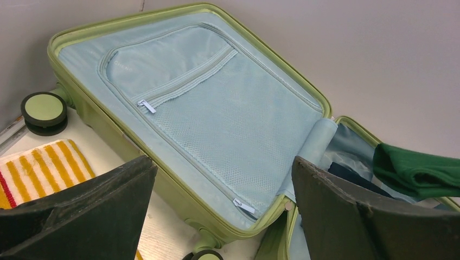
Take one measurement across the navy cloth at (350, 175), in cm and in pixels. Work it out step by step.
Real size ≈ 14.8 cm
Endpoints: (330, 166), (385, 191)
Size in the image = √((385 − 330)² + (191 − 166)²) = 60 px
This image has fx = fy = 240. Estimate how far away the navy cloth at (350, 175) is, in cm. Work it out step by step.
Depth = focal length × real size ÷ size in the image = 240 × 14.8 ÷ 60 = 59.2 cm
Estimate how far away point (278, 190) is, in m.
0.370
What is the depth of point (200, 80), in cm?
47.5
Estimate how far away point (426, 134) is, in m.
0.707
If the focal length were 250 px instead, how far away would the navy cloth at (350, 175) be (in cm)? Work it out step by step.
Depth = focal length × real size ÷ size in the image = 250 × 14.8 ÷ 60 = 61.7 cm
